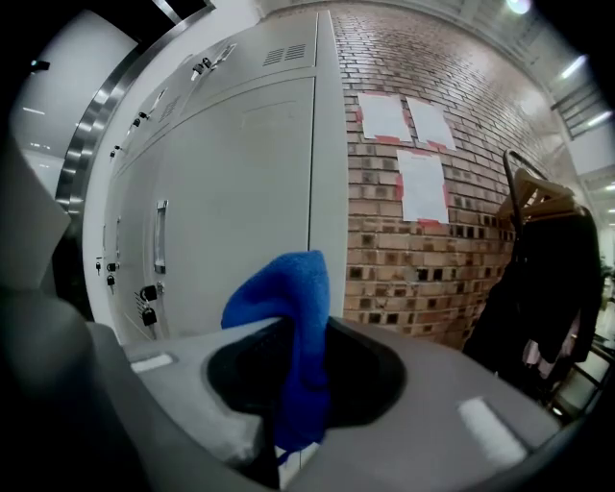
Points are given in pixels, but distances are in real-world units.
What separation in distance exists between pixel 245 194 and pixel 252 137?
0.220ft

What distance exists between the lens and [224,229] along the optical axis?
5.47 inches

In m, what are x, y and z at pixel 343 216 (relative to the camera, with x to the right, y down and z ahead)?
(0.029, -0.024, 0.119)

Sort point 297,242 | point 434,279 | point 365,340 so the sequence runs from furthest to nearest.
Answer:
point 434,279 > point 297,242 > point 365,340

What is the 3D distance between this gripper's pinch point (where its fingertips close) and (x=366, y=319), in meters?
0.528

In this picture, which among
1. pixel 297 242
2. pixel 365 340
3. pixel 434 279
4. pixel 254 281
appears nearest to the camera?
pixel 365 340

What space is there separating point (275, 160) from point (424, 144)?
2.379 ft

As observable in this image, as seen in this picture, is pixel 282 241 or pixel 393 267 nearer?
pixel 282 241

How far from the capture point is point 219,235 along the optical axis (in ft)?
0.460

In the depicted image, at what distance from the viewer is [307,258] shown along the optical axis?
10.4 cm

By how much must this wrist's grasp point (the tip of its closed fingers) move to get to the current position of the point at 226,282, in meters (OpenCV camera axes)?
(-0.080, -0.014, 0.033)

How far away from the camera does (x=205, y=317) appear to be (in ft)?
0.487

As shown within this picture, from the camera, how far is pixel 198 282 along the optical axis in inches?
5.84

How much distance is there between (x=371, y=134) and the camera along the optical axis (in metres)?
0.499

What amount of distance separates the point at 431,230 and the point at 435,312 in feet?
1.137

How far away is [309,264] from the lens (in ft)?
0.334

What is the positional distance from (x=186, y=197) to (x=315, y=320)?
20.6 centimetres

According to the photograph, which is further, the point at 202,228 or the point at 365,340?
the point at 202,228

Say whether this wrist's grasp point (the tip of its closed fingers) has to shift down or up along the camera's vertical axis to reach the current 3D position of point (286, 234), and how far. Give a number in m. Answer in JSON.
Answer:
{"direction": "up", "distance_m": 0.062}

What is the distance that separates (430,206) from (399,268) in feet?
0.926

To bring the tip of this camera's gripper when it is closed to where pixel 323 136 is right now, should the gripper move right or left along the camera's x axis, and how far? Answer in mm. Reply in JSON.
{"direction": "right", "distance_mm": 21}

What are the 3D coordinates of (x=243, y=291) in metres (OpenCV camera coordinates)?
(-0.051, 0.037, 0.105)

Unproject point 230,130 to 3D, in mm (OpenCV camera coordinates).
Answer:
(-96, -141, 138)

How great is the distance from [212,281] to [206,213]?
0.077 metres

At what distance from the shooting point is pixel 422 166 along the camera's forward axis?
1.523ft

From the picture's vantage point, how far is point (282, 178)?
12.6cm
